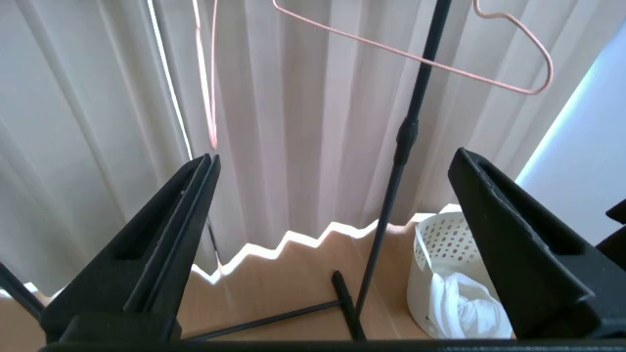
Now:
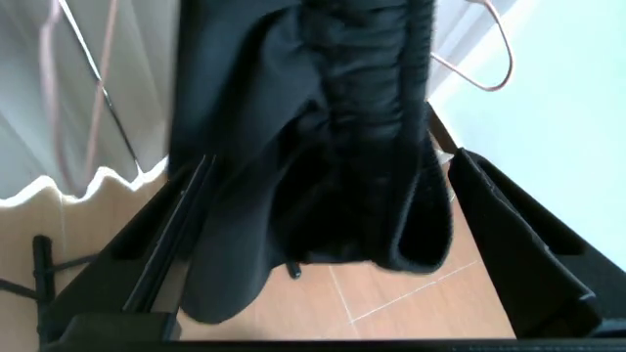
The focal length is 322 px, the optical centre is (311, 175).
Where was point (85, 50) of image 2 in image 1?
[186, 147]
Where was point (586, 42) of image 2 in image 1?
out of view
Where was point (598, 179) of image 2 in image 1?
out of view
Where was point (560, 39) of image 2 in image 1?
out of view
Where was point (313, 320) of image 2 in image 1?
out of view
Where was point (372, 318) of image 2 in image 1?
out of view
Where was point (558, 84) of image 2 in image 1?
out of view
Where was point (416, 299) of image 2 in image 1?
out of view
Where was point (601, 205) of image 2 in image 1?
out of view
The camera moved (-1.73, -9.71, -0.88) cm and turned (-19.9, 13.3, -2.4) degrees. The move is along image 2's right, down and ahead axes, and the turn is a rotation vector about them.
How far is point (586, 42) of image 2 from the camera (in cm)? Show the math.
Same point in image 1: out of view, so can't triangulate
Depth: about 107.7 cm
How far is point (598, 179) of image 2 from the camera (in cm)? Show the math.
Same point in image 1: out of view, so can't triangulate
Depth: about 113.2 cm
